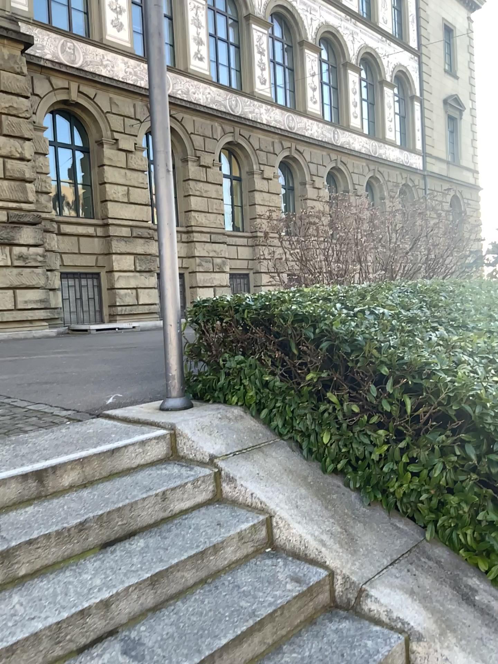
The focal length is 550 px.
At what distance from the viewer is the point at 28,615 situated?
5.79 feet

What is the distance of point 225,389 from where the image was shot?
349 centimetres

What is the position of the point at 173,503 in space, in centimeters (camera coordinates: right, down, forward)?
(-34, 81, 251)

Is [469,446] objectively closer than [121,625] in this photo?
No

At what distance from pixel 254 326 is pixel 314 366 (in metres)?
0.55

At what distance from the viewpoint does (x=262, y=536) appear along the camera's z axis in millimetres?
2453

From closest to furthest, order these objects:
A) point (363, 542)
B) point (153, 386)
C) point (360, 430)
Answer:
point (363, 542)
point (360, 430)
point (153, 386)

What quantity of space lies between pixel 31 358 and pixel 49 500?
112 inches

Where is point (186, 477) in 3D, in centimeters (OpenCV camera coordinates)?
(-29, 72, 262)

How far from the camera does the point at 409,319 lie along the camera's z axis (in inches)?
127

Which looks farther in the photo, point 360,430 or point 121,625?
point 360,430

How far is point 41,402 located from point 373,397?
2276 millimetres

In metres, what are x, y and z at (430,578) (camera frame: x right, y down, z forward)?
(0.78, 1.08, 2.34)

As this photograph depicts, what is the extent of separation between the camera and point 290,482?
274cm

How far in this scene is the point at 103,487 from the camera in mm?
2490

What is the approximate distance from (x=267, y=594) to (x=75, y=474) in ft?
3.37

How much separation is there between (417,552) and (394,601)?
1.19 feet

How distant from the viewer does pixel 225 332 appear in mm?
3570

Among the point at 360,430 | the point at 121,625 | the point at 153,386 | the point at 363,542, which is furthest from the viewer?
the point at 153,386

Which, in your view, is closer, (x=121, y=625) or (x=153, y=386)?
(x=121, y=625)

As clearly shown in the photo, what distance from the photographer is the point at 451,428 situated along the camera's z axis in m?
2.55

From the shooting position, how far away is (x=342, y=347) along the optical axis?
2949 millimetres

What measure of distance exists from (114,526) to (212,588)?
0.49 metres
